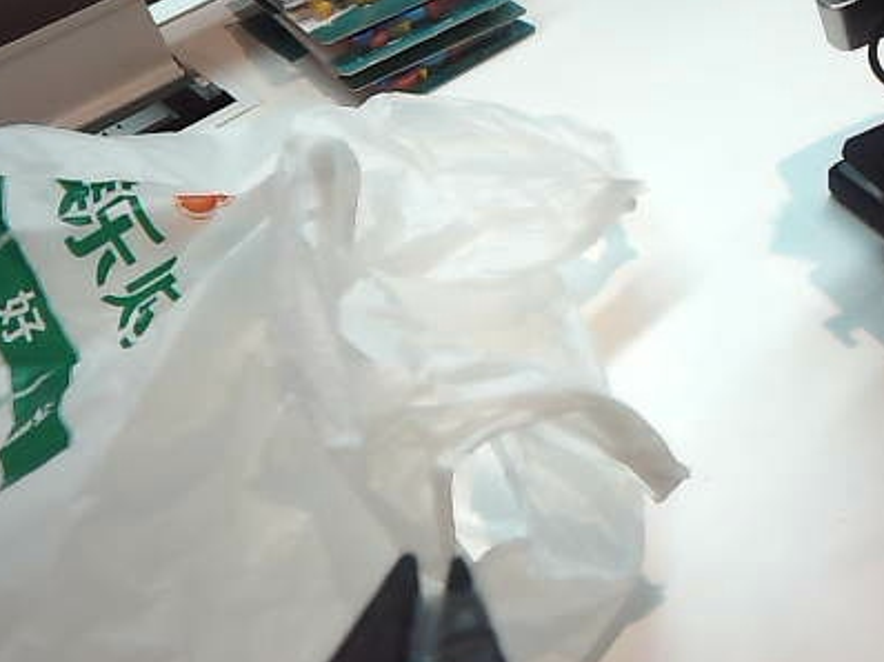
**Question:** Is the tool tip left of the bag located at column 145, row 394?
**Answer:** No.

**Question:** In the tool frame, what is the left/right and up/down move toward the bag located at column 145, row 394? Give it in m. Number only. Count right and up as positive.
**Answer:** [-0.095, -0.101]

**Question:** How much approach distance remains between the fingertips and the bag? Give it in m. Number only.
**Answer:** 0.147

